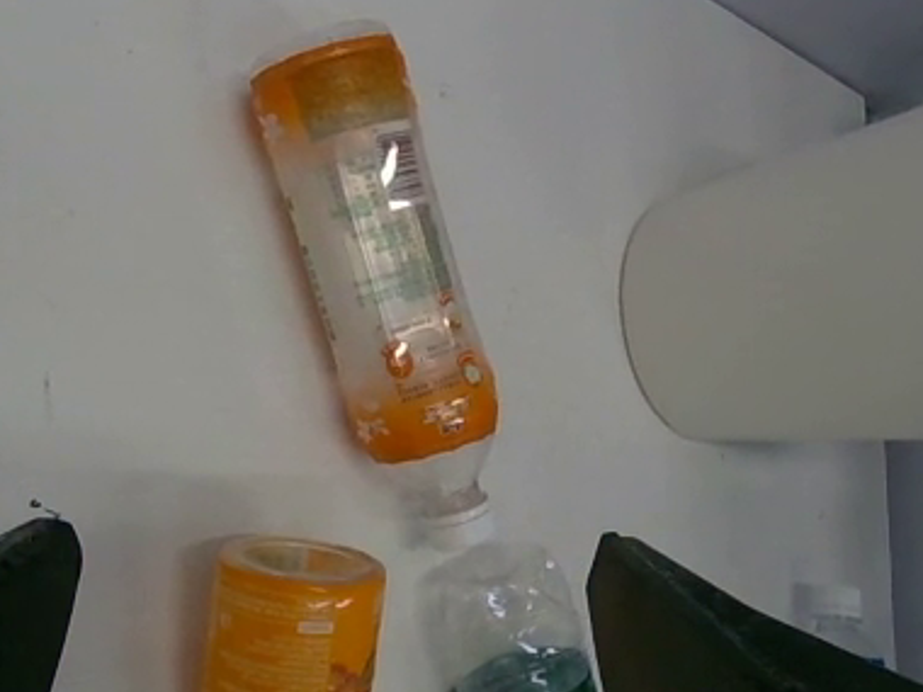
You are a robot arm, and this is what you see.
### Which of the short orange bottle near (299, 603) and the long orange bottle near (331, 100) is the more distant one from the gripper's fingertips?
The long orange bottle.

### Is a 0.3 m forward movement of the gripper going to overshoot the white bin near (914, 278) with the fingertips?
Yes.

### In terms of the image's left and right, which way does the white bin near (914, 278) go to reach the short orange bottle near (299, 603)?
Left.

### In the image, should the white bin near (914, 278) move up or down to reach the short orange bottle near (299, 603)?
Down.

